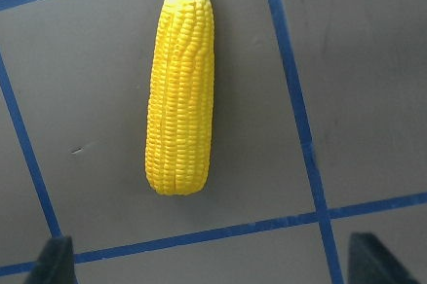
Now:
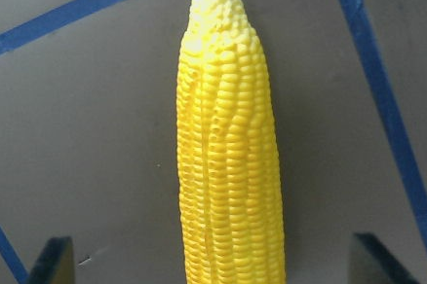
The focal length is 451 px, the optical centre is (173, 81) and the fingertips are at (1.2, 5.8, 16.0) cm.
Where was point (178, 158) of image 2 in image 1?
[151, 74]
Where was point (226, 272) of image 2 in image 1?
[170, 148]
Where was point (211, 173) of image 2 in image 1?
[170, 80]
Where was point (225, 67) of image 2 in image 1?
[187, 14]
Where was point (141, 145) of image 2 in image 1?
[128, 70]
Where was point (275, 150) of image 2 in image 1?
[212, 75]
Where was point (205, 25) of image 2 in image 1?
out of view
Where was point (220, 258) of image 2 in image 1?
[168, 137]
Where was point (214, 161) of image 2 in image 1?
[173, 73]
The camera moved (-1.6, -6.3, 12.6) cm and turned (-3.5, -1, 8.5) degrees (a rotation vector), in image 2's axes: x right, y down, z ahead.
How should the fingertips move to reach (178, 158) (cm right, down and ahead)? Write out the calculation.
In image 1: (151, 74)
Lens distortion: small
With the camera's turn undone = (151, 74) rotated by (3.5, 1, -8.5) degrees = (156, 49)
Parallax in y = 49 − 158 = -109 px
Pixels from centre = 49 − 81 = -32 px
Depth = (focal length × move down − pixels from centre × move ahead) / parallax = (451 × (-6.3) − (-32) × 12.6) / (-109) = (-2841.3 − (-403.2)) / (-109) = -2438.1 / (-109) = 22.4 cm
Right of the camera = (x − centre x) × depth / focal length = (178 − 173) × 22.4 / 451 = 0.2 cm
Down from the camera = (y − centre y) × depth / focal length = (158 − 81) × 22.4 / 451 = 3.8 cm
Offset = (right, down, depth) − fingertips = (0.2, 3.8, 22.4) − (1.2, 5.8, 16.0) = (-1.0, -2.0, 6.4) cm
Between the fingers? no
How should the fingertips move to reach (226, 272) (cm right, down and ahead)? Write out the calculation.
In image 1: (170, 148)
Lens distortion: small
With the camera's turn undone = (170, 148) rotated by (3.5, 1, -8.5) degrees = (186, 119)
Parallax in y = 119 − 272 = -153 px
Pixels from centre = 119 − 81 = 38 px
Depth = (focal length × move down − pixels from centre × move ahead) / parallax = (451 × (-6.3) − 38 × 12.6) / (-153) = (-2841.3 − 478.8) / (-153) = -3320.1 / (-153) = 21.7 cm
Right of the camera = (x − centre x) × depth / focal length = (226 − 173) × 21.7 / 451 = 2.6 cm
Down from the camera = (y − centre y) × depth / focal length = (272 − 81) × 21.7 / 451 = 9.2 cm
Offset = (right, down, depth) − fingertips = (2.6, 9.2, 21.7) − (1.2, 5.8, 16.0) = (1.4, 3.4, 5.7) cm
Between the fingers? no
